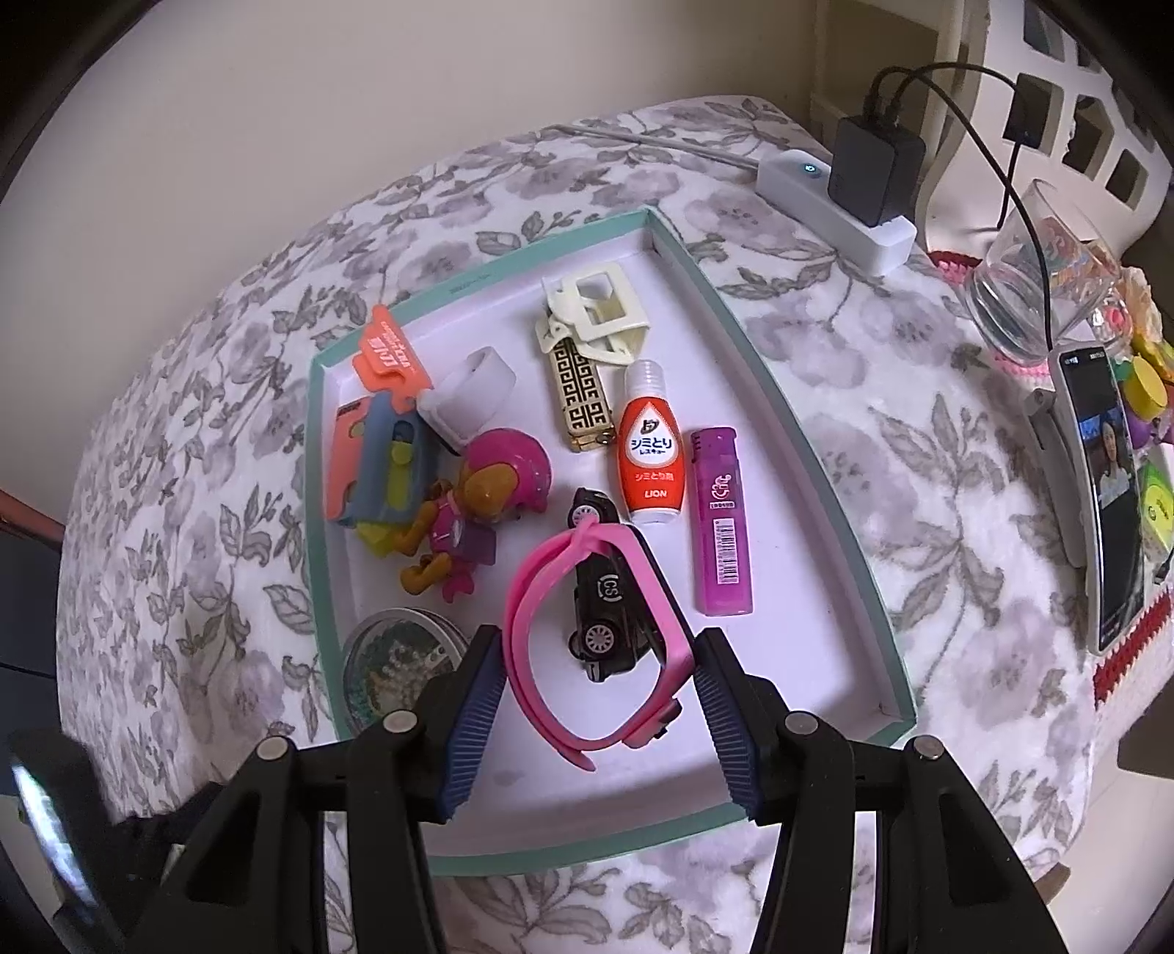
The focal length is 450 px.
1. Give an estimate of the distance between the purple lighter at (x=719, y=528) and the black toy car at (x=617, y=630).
About 5.8 cm
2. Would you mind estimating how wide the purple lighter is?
About 2.0 cm
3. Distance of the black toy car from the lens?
About 15.3 cm
